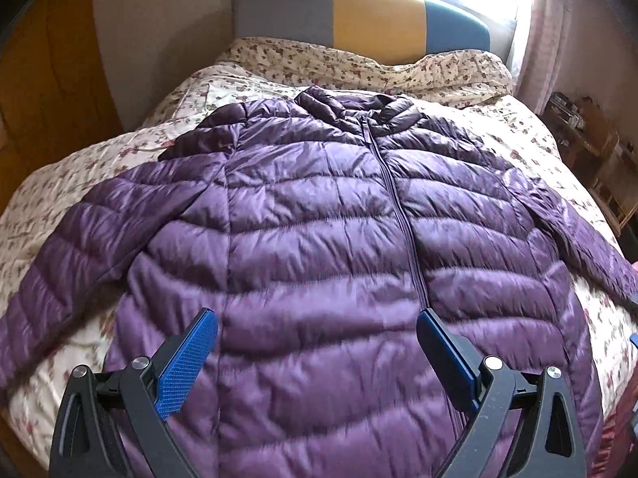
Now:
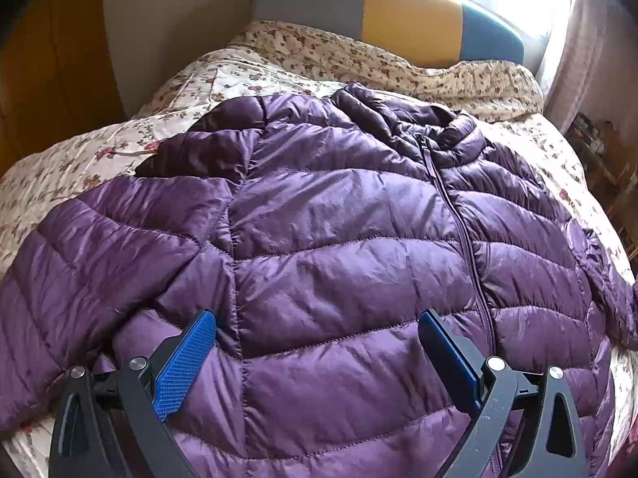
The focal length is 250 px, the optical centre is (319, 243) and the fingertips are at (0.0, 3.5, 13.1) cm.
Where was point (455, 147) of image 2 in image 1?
[389, 121]
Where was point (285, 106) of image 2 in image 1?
[259, 107]
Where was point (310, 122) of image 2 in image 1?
[277, 116]
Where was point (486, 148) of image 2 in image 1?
[420, 120]
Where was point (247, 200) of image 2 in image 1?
[236, 161]
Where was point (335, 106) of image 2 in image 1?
[296, 104]
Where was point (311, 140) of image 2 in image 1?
[276, 126]
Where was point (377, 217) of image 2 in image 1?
[317, 168]
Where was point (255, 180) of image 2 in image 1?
[241, 151]
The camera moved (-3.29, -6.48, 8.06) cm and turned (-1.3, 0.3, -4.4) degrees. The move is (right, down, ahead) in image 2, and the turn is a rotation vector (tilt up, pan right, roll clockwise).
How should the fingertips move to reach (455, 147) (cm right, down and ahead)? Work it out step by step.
In image 1: (389, 121)
Lens distortion: too large to triangulate
Depth ≈ 21.2 cm
Right of the camera ≈ 13.7 cm
Down from the camera ≈ -9.6 cm
Offset = (right, down, depth) - fingertips = (13.7, -9.6, 21.2) - (0.0, 3.5, 13.1) = (13.7, -13.1, 8.1) cm
Would closing now pinch that exact spot? no
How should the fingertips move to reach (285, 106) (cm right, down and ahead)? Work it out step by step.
In image 1: (259, 107)
Lens distortion: too large to triangulate
Depth ≈ 18.1 cm
Right of the camera ≈ -2.7 cm
Down from the camera ≈ -11.2 cm
Offset = (right, down, depth) - fingertips = (-2.7, -11.2, 18.1) - (0.0, 3.5, 13.1) = (-2.7, -14.7, 5.0) cm
Would closing now pinch that exact spot? no
